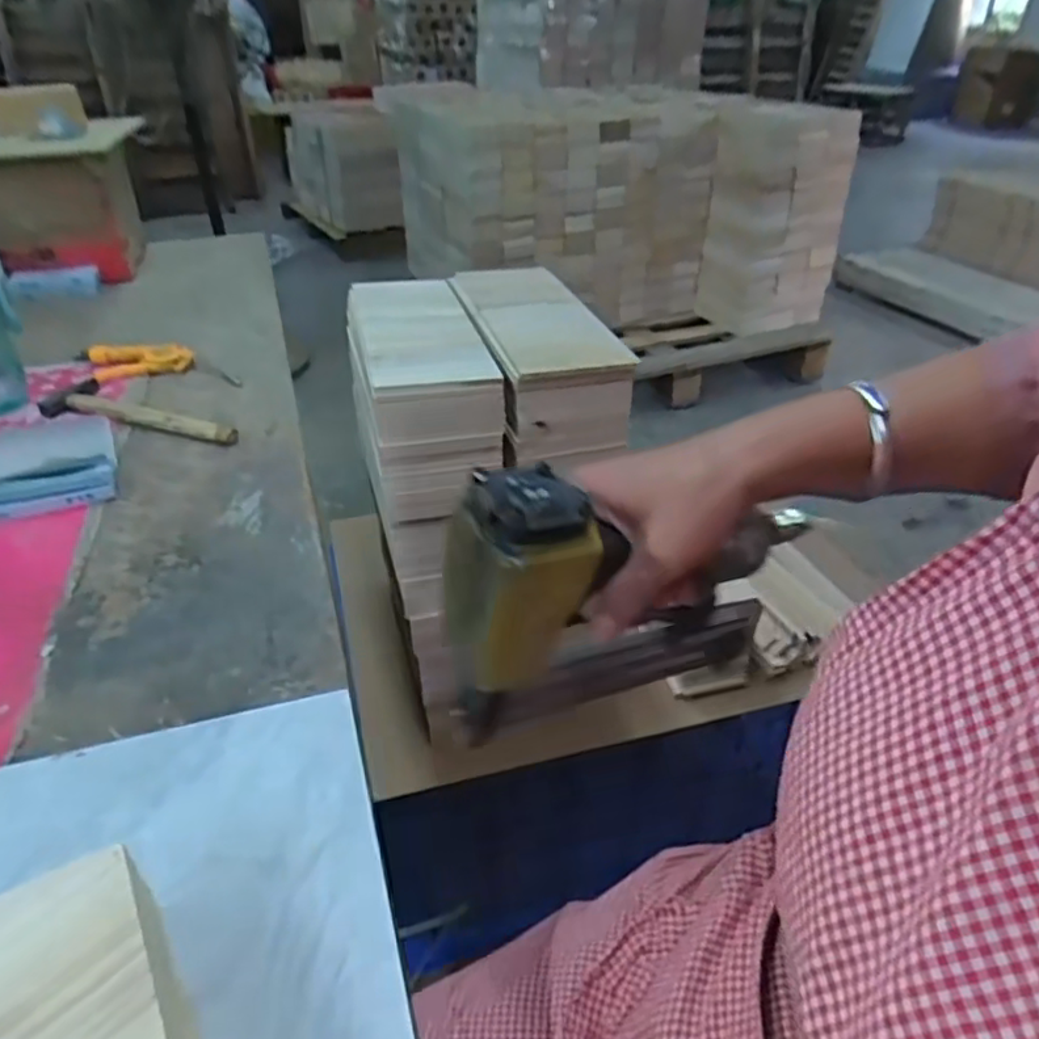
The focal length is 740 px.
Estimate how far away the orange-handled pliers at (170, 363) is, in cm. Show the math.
Edge pixels: (90, 380), (240, 381)
Actual size across the line of sight ≈ 18.7 cm
Size in the image = √((240 − 90)² + (381 − 380)²) = 150 px
Depth = focal length × actual size / size in the image = 740 × 18.7 / 150 = 92.3 cm
